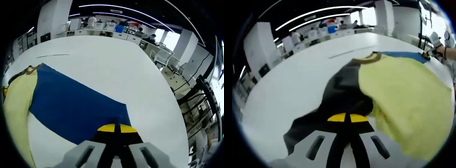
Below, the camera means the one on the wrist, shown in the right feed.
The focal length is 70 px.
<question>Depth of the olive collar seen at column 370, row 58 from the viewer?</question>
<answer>25.5 cm</answer>
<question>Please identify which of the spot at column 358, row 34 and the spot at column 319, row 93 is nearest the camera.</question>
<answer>the spot at column 319, row 93</answer>
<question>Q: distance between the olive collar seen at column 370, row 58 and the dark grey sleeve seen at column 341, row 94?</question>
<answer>18.5 cm</answer>
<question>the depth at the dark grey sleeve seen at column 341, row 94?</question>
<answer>14.4 cm</answer>
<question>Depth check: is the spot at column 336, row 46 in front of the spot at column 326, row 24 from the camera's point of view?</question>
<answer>yes</answer>
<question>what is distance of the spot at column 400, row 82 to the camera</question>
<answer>15.4 cm</answer>
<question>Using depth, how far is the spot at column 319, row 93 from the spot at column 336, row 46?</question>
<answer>42.3 cm</answer>
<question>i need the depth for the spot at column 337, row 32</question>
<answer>183.2 cm</answer>
